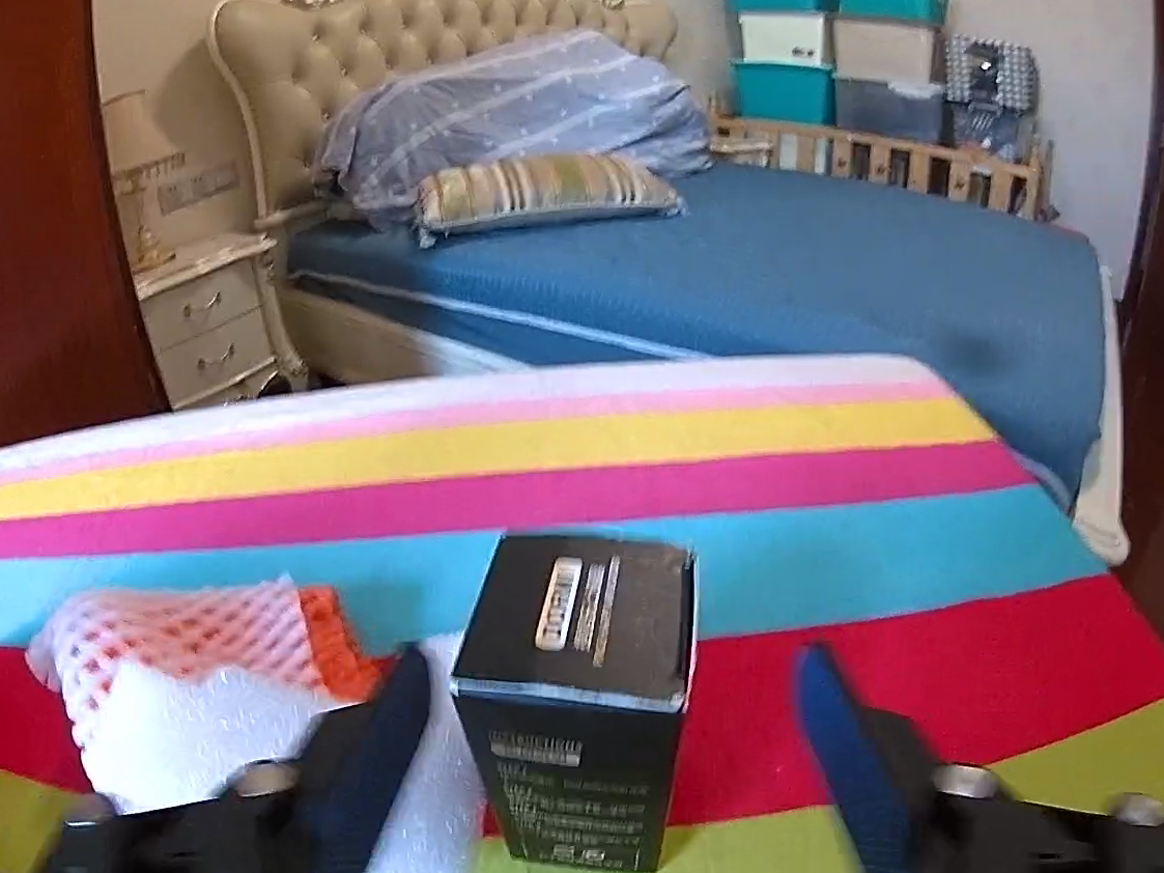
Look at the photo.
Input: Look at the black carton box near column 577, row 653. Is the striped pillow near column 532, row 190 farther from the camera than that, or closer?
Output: farther
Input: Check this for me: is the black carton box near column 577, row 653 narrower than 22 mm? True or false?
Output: false
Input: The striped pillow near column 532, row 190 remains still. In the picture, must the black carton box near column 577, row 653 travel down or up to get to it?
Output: up
